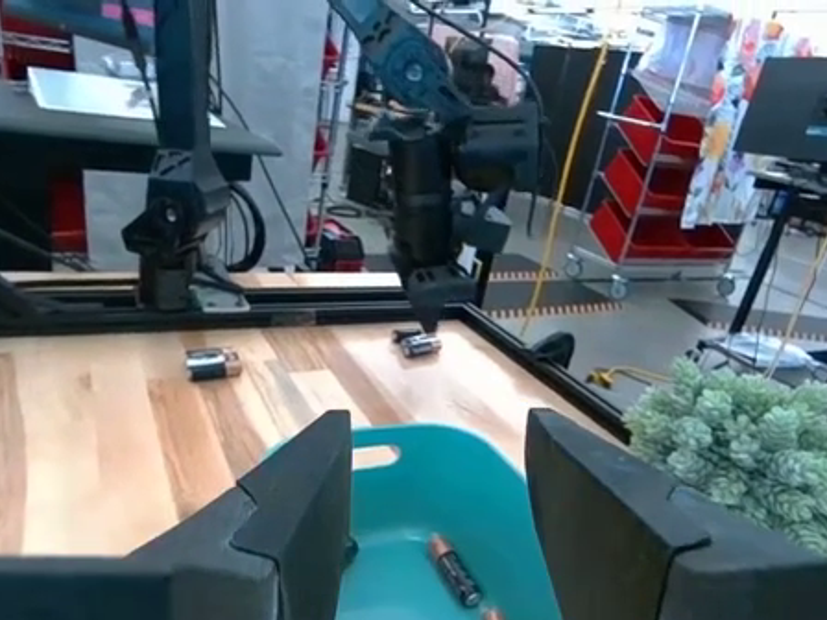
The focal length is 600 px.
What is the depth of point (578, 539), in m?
0.09
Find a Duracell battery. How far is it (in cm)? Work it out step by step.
Position in the image: (449, 565)
Opposite edges: (431, 538), (475, 605)
Size in the image = √((475 - 431)² + (605 - 538)²) = 80 px
Real size ≈ 4.9 cm
Depth = focal length × real size / size in the image = 600 × 4.9 / 80 = 36.8 cm
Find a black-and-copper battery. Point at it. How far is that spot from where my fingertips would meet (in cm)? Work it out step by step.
Where the fingertips would meet: pixel (434, 437), depth ≈ 10.9 cm
Black-and-copper battery: pixel (211, 362), depth ≈ 54.9 cm
Forward = object depth - fingertip depth = 54.9 - 10.9 = 44.0 cm
Right of the fingertips ≈ -16.1 cm
Down from the fingertips ≈ 0.6 cm
Distance = √(forward² + right² + down²) = √(44.0² + (-16.1)² + 0.6²) = 46.9 cm
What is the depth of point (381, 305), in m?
0.75
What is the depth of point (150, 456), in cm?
43.4
